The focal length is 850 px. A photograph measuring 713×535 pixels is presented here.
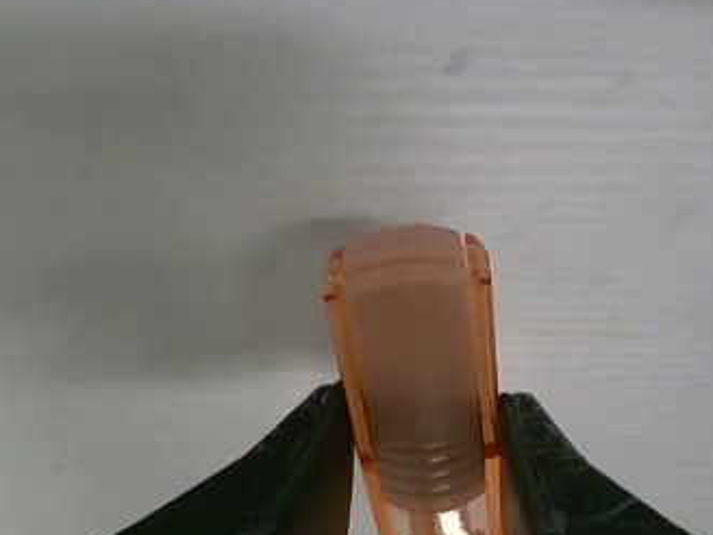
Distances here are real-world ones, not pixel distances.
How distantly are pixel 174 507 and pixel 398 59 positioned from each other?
0.302ft

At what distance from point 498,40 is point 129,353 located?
92mm

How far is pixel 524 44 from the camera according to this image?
0.156 meters

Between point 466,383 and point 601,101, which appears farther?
point 601,101

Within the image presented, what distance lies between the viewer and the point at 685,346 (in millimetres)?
179

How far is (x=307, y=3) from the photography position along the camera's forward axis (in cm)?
15.1

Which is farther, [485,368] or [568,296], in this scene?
[568,296]

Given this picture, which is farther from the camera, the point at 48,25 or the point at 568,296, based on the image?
the point at 568,296

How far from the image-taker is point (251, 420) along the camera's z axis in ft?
0.578

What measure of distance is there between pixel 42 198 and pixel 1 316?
24 mm

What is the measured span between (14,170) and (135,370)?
0.043 metres

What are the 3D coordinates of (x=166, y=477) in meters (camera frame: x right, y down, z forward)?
(-0.039, 0.043, 0.179)

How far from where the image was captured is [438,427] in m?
0.138

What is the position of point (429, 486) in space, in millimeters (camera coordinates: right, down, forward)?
(13, 37, 144)

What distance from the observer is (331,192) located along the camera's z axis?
0.162 m

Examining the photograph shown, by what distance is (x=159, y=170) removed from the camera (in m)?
0.158

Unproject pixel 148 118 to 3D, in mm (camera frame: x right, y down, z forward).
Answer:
(-36, -26, 155)

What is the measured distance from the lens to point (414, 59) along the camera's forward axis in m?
0.155

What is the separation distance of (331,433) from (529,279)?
66mm

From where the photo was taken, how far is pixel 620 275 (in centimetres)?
17.3

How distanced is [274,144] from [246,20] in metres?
0.022
